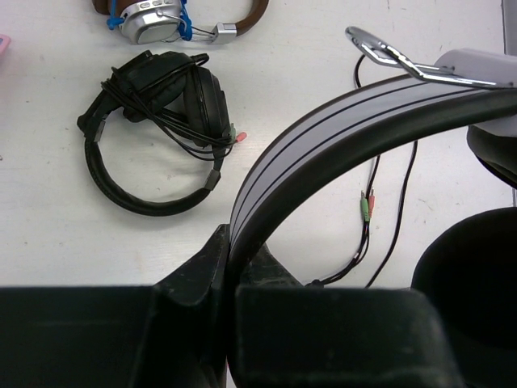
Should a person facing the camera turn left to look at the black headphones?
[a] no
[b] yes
[a] no

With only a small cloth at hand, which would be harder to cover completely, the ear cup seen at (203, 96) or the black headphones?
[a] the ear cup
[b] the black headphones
[b] the black headphones

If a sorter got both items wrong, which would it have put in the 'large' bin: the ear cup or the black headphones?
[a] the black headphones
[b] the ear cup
[b] the ear cup

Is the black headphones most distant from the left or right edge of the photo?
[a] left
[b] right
[b] right

